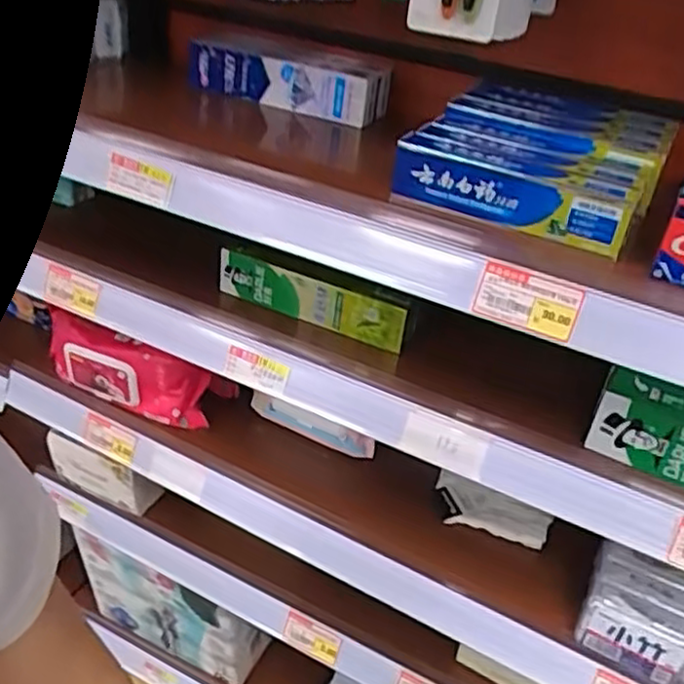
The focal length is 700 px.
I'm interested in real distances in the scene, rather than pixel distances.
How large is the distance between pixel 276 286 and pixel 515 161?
0.822 ft

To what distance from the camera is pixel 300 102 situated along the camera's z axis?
2.280 ft

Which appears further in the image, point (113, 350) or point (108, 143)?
point (113, 350)

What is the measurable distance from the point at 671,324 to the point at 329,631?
530 mm

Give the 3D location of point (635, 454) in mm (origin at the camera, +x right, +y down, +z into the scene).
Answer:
(229, 88, 546)

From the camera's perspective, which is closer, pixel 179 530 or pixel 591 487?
pixel 591 487

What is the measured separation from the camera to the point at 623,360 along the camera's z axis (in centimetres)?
44.9

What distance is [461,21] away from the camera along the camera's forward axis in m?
0.474

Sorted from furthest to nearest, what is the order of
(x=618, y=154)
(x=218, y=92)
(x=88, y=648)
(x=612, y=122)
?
(x=218, y=92)
(x=612, y=122)
(x=618, y=154)
(x=88, y=648)

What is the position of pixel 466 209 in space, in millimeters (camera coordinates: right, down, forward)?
(94, -100, 534)

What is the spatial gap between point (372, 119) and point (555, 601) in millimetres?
487

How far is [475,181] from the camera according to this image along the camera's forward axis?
514mm

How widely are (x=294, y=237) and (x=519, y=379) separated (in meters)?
0.246

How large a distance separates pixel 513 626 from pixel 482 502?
5.31 inches

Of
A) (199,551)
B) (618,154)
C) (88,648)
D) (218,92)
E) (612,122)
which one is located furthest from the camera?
(199,551)

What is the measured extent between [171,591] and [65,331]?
0.381 metres

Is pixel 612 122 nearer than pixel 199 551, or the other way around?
pixel 612 122

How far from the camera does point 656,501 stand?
52.0cm

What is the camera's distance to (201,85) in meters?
0.725

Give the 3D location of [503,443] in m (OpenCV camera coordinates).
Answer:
(0.128, 0.081, 0.556)

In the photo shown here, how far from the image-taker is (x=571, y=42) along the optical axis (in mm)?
596

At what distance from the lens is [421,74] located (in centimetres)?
70.1

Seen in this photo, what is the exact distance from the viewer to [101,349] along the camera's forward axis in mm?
746
